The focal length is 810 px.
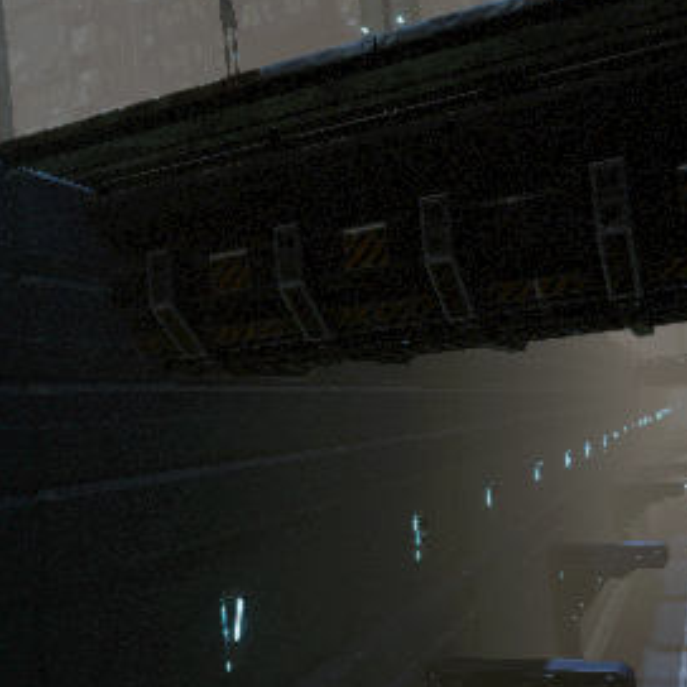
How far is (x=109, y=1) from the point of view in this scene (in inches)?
2444

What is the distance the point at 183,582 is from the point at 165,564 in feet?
1.21

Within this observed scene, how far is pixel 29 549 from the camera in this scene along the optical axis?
662 centimetres

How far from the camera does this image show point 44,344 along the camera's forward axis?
7.13m

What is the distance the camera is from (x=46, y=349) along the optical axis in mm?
7130

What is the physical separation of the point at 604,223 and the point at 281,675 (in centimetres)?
727

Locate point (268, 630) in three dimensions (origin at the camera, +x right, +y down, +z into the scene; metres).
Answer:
(-0.94, 3.69, 10.09)

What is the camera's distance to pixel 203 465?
9319mm

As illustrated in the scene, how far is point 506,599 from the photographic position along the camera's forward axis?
1990cm

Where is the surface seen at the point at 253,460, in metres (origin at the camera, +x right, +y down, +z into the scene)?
(-1.10, 1.50, 10.04)

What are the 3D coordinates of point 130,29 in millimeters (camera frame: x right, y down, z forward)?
(-15707, -23009, 63112)

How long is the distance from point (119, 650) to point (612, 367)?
4435 cm

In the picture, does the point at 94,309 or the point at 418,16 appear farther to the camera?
the point at 418,16

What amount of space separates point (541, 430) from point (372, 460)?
14.5 m

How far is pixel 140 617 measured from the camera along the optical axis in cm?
799

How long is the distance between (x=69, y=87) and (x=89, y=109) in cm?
229

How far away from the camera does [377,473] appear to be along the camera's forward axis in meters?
13.4

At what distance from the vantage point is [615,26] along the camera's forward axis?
5926mm

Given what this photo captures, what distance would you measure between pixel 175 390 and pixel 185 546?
1.67 meters
